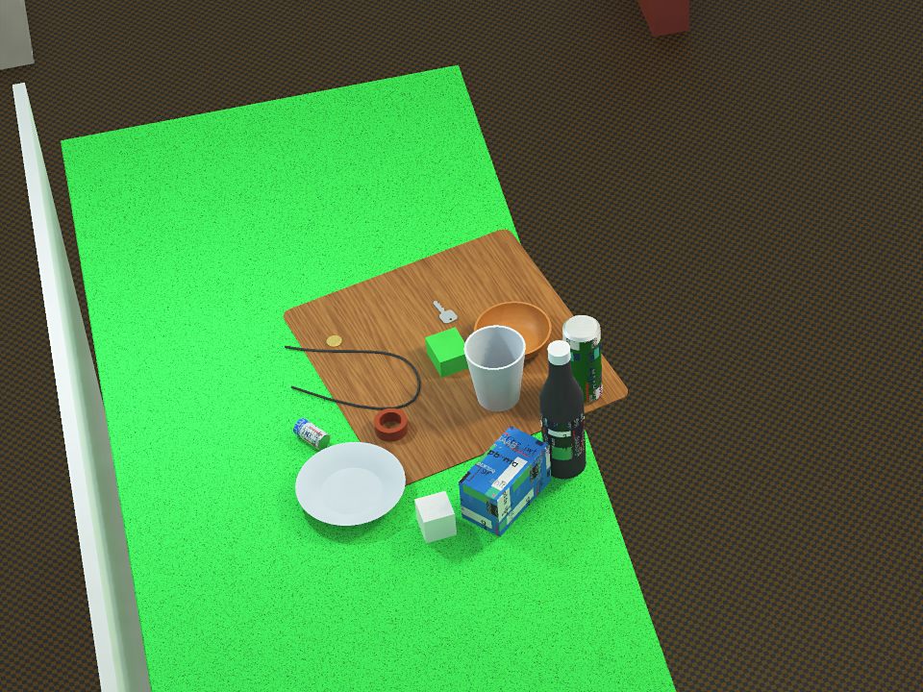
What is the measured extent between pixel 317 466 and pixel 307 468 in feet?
0.053

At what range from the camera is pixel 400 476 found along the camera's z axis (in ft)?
11.497

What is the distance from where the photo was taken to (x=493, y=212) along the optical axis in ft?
12.786

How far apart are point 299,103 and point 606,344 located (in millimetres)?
975

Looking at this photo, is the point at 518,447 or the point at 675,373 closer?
the point at 518,447

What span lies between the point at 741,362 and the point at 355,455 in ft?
4.593

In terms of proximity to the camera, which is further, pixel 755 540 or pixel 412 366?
pixel 755 540

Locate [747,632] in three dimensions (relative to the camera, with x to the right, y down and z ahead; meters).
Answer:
(0.490, 0.492, 4.320)

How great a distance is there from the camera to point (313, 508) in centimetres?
347.7

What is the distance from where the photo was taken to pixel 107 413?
3652 mm

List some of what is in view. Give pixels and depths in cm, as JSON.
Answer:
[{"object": "key", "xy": [445, 315], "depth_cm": 374.0}, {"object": "can", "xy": [585, 354], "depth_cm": 352.5}]

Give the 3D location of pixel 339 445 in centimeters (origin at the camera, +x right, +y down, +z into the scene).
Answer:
(-17.1, 14.0, 354.9)

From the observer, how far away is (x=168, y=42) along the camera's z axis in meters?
5.547

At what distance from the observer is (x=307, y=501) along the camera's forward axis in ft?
11.440

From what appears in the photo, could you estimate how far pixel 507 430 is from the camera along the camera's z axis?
3.477 m

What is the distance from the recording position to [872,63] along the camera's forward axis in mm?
5345

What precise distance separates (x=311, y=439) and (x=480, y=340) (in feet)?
0.909

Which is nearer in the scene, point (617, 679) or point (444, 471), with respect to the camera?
point (617, 679)
